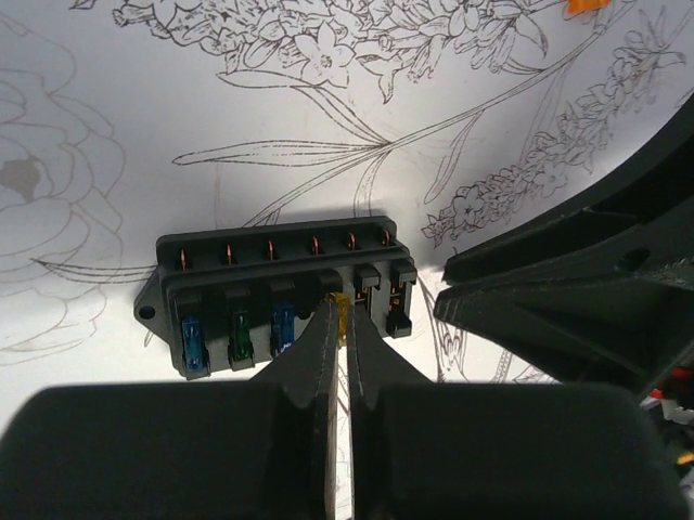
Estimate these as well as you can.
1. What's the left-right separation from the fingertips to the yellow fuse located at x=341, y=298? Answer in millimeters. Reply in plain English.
About 4 millimetres to the right.
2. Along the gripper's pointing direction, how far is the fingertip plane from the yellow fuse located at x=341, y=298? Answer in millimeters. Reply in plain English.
5 millimetres.
